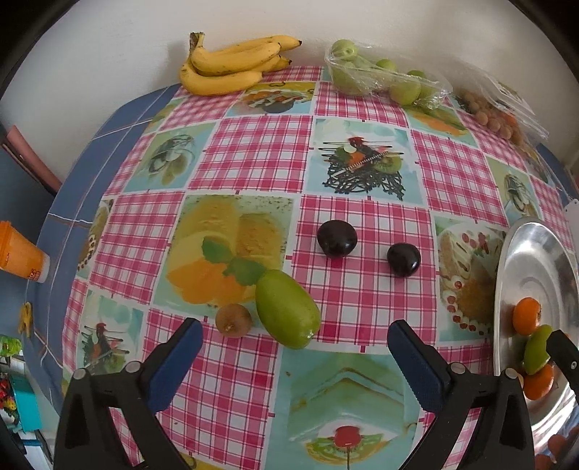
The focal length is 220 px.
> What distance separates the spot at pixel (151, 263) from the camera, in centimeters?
about 18.3 cm
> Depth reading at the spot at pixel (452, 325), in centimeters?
about 14.1 cm
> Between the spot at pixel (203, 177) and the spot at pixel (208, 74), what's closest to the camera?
the spot at pixel (203, 177)
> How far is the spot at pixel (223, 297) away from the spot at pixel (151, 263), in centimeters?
about 8.7 cm
